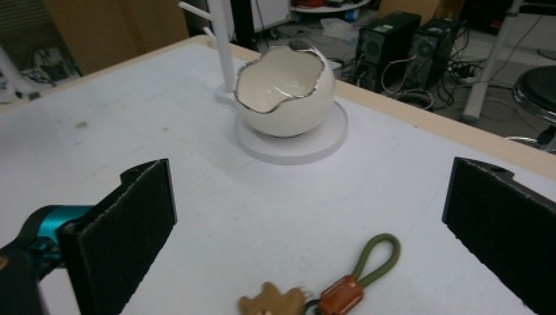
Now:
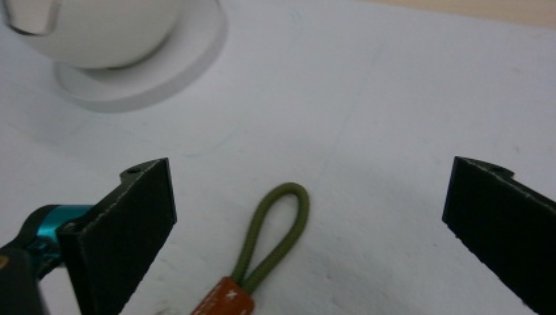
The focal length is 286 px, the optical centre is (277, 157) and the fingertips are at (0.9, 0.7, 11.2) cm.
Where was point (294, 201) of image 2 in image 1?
[390, 246]
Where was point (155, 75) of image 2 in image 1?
[301, 148]
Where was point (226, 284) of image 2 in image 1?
[348, 278]
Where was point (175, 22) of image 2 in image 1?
[319, 122]
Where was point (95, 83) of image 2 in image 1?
[260, 141]
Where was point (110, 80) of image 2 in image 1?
[270, 143]
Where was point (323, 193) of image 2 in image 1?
[409, 245]
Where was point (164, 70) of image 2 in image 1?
[307, 147]
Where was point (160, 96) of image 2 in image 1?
[301, 161]
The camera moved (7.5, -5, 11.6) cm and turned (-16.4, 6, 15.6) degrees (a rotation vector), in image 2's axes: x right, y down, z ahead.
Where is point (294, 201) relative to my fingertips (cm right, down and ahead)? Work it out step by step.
Match in image 1: (390, 246)
Lens distortion: small
With the camera's turn undone = (390, 246) rotated by (16.4, -6, -15.6) degrees = (361, 134)
Parallax in x = 361 - 294 = 67 px
Pixels from centre = 361 - 277 = 84 px
Depth = (focal length · move right - pixels from centre · move ahead) / parallax = (286 · 7.5 - 84 · 11.6) / 67 = (2145 - 974.4) / 67 = 1170.6 / 67 = 17.5 cm
Right of the camera = (x - centre x) · depth / focal length = (294 - 277) · 17.5 / 286 = 1.0 cm
Down from the camera = (y - centre y) · depth / focal length = (201 - 157) · 17.5 / 286 = 2.7 cm
From the fingertips = (right, down, depth) - fingertips = (1.0, 2.7, 17.5) - (0.9, 0.7, 11.2) = (0.1, 2.0, 6.3) cm
Is that point where the fingertips would close? no
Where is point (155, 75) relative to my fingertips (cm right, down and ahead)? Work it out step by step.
Match in image 1: (301, 148)
Lens distortion: small
With the camera's turn undone = (301, 148) rotated by (16.4, -6, -15.6) degrees = (257, 62)
Parallax in x = 257 - 155 = 102 px
Pixels from centre = 257 - 277 = -20 px
Depth = (focal length · move right - pixels from centre · move ahead) / parallax = (286 · 7.5 - (-20) · 11.6) / 102 = (2145 - (-232)) / 102 = 2377 / 102 = 23.3 cm
Right of the camera = (x - centre x) · depth / focal length = (155 - 277) · 23.3 / 286 = -9.9 cm
Down from the camera = (y - centre y) · depth / focal length = (75 - 157) · 23.3 / 286 = -6.7 cm
From the fingertips = (right, down, depth) - fingertips = (-9.9, -6.7, 23.3) - (0.9, 0.7, 11.2) = (-10.8, -7.4, 12.1) cm
Is that point where the fingertips would close? no
